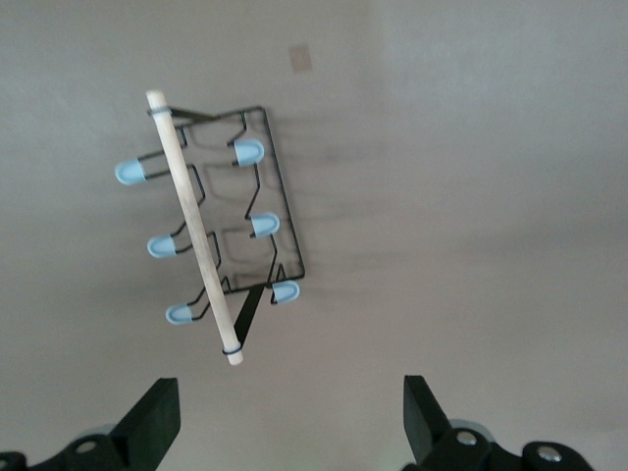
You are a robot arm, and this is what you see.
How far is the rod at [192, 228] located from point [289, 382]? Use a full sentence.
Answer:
Measured in 3D, the distance from the rod at [192, 228] to point [289, 382] is 346 millimetres.
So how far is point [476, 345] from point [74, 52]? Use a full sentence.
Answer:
The real-world distance between point [476, 345] and point [74, 52] is approximately 650 millimetres.
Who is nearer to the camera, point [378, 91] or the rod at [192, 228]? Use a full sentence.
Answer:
Of the rod at [192, 228] and point [378, 91], the one nearer the lens is the rod at [192, 228].
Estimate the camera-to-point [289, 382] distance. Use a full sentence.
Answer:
Point [289, 382] lies at roughly 569 millimetres from the camera.
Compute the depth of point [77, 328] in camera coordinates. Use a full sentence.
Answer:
The camera sees point [77, 328] at a depth of 544 millimetres.
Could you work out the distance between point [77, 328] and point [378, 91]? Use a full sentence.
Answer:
The estimated distance from point [378, 91] to point [77, 328] is 527 millimetres.
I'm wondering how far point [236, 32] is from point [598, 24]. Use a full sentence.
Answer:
Point [598, 24] and point [236, 32] sit about 418 millimetres from each other.
